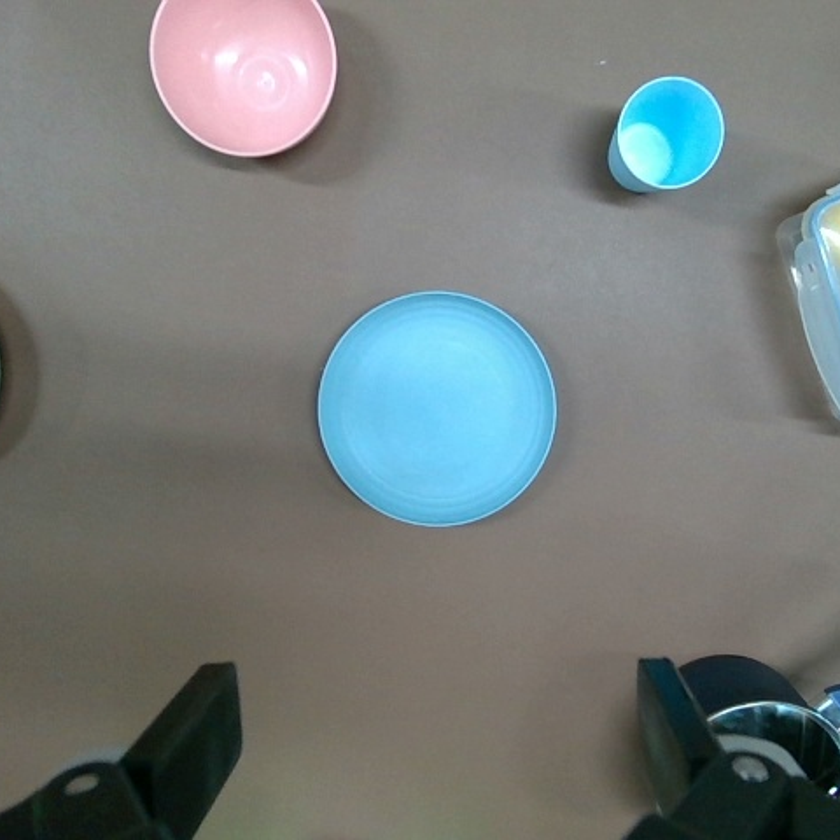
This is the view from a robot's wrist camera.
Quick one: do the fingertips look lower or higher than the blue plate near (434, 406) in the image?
lower
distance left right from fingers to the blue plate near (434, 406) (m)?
left 0.029 m
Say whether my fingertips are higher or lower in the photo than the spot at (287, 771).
higher
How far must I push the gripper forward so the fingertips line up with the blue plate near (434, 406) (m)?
0.428 m
